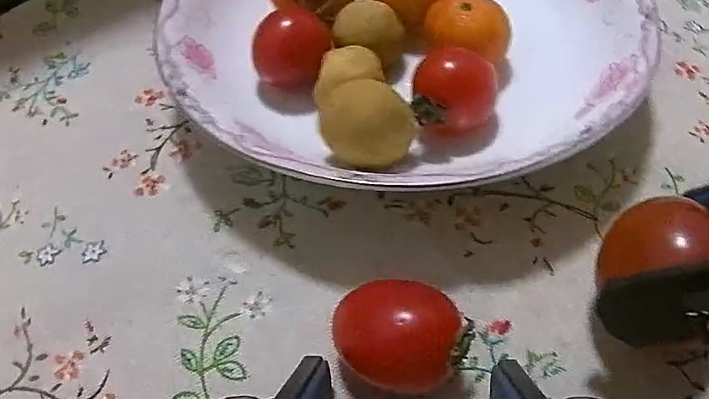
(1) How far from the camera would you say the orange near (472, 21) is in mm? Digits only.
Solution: 204
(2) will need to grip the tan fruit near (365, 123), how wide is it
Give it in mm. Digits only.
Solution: 29
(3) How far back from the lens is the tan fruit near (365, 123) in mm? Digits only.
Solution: 177
